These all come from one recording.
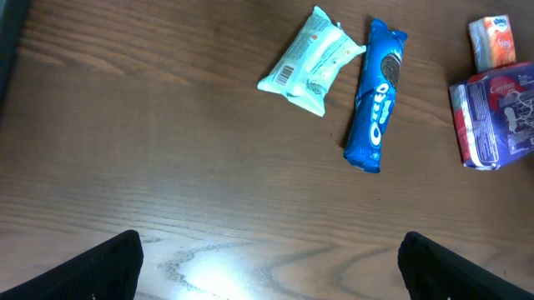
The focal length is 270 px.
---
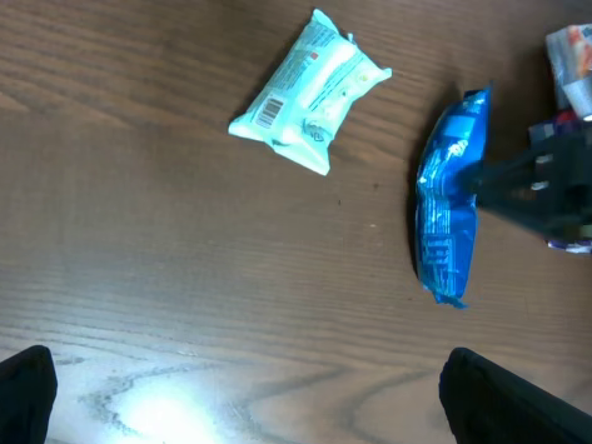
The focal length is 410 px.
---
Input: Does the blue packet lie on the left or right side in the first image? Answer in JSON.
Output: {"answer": "right"}
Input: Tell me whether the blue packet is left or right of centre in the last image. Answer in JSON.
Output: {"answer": "right"}
